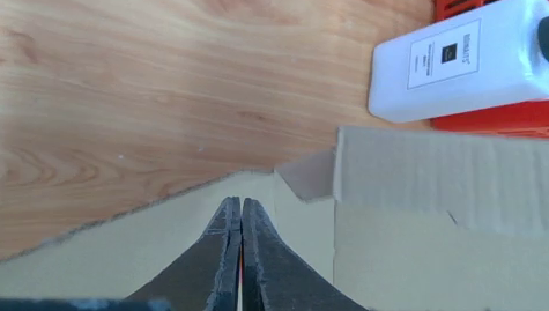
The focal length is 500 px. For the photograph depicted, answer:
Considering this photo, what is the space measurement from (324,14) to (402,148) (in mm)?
323

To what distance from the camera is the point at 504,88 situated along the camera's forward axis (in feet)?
1.28

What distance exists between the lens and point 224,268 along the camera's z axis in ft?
0.30

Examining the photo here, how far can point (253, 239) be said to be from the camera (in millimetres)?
108

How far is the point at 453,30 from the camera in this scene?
1.397 ft

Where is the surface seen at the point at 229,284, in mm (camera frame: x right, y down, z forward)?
(-8, 22, 84)

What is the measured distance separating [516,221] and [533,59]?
0.816 ft

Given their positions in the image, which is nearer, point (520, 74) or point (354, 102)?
point (520, 74)

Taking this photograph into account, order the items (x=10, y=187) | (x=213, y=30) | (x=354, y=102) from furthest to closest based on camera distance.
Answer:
(x=354, y=102) → (x=213, y=30) → (x=10, y=187)

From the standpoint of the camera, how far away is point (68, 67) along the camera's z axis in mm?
338

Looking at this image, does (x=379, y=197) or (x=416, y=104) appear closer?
(x=379, y=197)

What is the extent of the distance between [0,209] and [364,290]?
228 mm

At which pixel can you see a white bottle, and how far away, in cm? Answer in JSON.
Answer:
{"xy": [469, 59], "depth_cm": 40.6}

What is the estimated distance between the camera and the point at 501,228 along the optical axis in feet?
0.55

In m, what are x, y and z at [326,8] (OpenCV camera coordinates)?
(0.049, -0.141, 0.481)

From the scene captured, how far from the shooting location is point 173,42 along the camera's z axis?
38.6 cm

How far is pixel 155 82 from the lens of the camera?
0.37 meters
